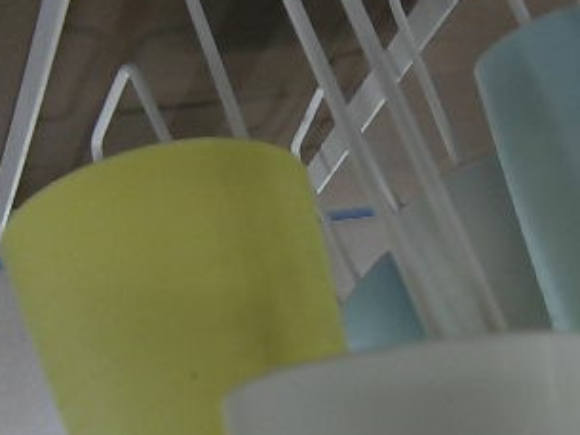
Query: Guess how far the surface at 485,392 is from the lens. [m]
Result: It's about 0.101 metres away.
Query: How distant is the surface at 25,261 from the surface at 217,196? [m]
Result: It's about 0.045 metres.
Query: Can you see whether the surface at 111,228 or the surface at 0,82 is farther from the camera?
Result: The surface at 0,82, I'd say.
